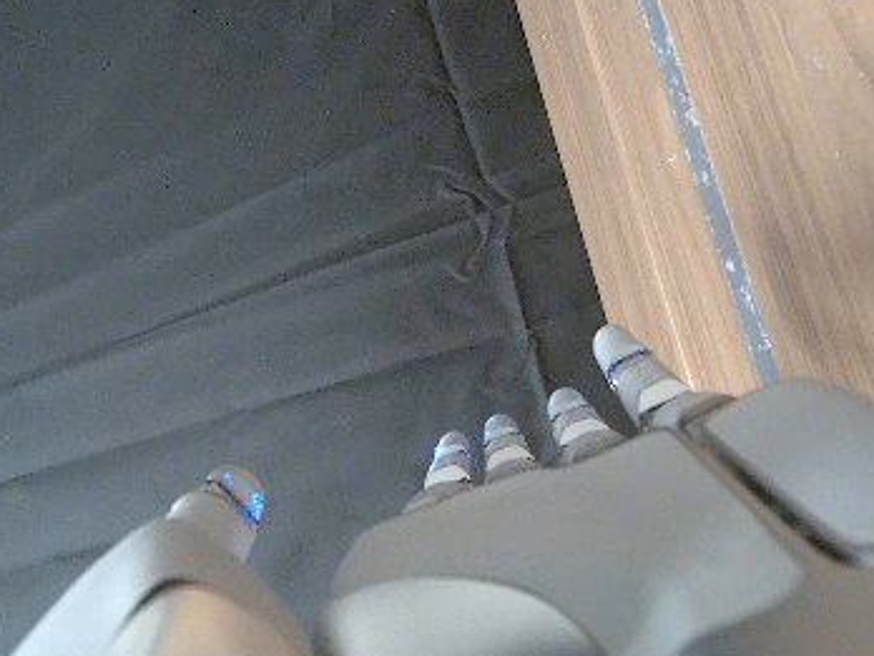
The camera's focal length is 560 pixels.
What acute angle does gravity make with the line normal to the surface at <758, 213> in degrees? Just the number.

0

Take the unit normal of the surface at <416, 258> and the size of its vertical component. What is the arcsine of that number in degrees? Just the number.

2

